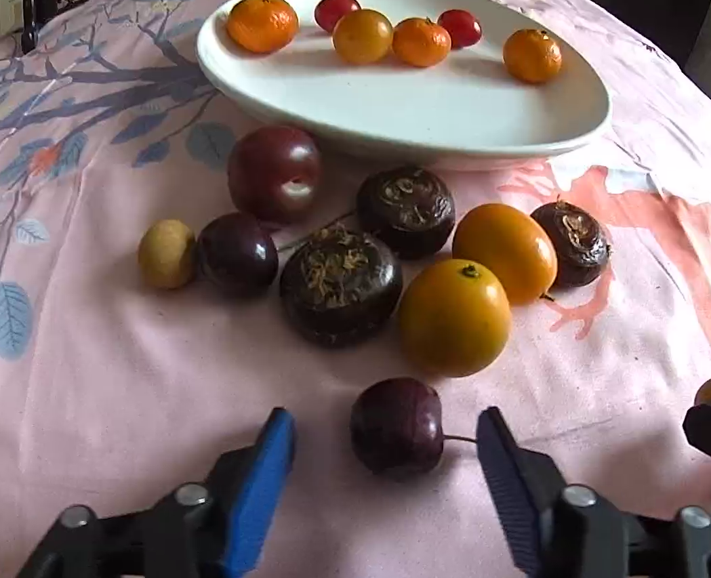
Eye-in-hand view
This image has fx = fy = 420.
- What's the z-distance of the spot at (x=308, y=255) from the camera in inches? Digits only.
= 5
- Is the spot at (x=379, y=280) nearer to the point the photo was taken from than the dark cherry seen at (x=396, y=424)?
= No
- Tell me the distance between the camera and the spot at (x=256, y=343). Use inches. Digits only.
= 5
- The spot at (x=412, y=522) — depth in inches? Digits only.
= 4
